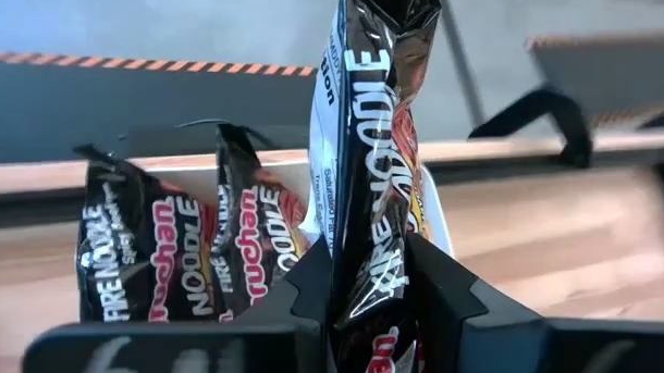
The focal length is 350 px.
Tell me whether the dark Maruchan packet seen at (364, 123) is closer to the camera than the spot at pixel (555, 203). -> Yes
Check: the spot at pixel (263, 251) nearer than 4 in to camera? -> No
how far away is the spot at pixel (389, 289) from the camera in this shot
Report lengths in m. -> 0.069 m
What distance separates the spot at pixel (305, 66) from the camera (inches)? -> 54.6 in
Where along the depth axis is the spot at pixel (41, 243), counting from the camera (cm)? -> 23.8 cm
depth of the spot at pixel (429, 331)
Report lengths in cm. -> 7.9 cm
